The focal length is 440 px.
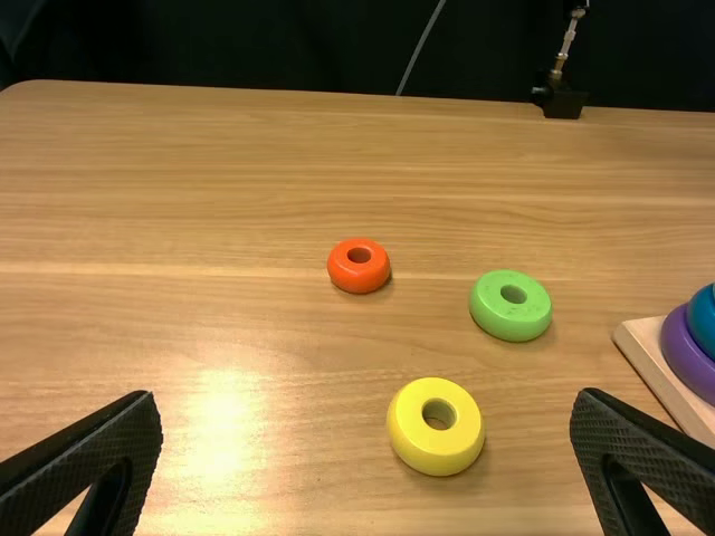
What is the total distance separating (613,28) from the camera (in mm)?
661

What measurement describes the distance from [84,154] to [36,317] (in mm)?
217

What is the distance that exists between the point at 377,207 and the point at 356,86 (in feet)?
1.42

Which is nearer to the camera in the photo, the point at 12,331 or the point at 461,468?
the point at 461,468

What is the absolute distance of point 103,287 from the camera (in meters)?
0.29

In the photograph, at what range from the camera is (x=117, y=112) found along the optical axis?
49.5 centimetres

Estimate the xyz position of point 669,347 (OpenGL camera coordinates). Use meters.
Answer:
(0.172, -0.046, -0.241)

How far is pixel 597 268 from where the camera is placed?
33.7cm

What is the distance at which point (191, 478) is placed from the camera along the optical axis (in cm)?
20.3

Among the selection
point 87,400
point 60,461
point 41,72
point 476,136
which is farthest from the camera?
point 41,72

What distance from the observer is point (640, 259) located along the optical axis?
1.145ft

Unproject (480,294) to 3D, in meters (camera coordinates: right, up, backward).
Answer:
(0.077, -0.018, -0.281)

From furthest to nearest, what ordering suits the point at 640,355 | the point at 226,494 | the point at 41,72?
1. the point at 41,72
2. the point at 640,355
3. the point at 226,494

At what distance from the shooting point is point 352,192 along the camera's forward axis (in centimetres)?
39.7

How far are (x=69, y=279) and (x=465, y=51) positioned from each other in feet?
2.12

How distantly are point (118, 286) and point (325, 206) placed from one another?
170 mm

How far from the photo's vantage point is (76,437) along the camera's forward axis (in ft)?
0.22

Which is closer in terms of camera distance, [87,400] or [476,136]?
[87,400]

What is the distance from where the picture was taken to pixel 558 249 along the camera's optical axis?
1.155ft

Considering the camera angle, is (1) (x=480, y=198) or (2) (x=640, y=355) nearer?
(2) (x=640, y=355)

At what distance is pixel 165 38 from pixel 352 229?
0.51m

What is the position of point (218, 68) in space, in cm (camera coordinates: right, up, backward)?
(-22.5, 31.1, -68.5)

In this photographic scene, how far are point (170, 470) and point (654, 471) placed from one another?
206mm
